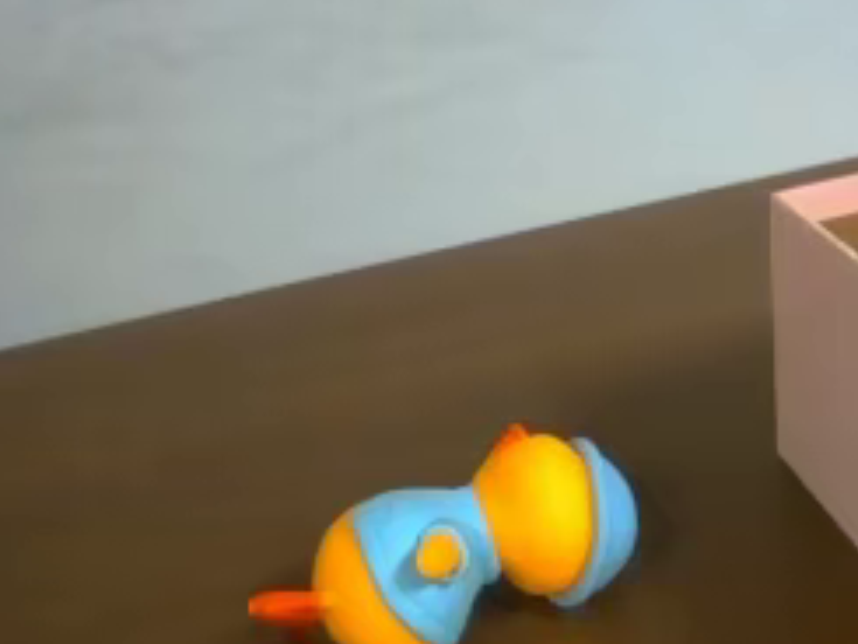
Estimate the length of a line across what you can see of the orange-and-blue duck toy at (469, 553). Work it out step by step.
True span ≈ 10.2 cm
Opposite edges: (327, 629), (621, 474)
Span in pixels = √((621 − 327)² + (629 − 474)²) = 332 px
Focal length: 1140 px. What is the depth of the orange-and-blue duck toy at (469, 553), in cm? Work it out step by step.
Depth = focal length × true span / span in pixels = 1140 × 10.2 / 332 = 35.0 cm
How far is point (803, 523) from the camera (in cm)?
38.8
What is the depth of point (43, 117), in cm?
56.3
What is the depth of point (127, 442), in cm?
50.7
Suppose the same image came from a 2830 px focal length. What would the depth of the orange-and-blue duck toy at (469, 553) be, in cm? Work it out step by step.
Depth = focal length × true span / span in pixels = 2830 × 10.2 / 332 = 86.9 cm
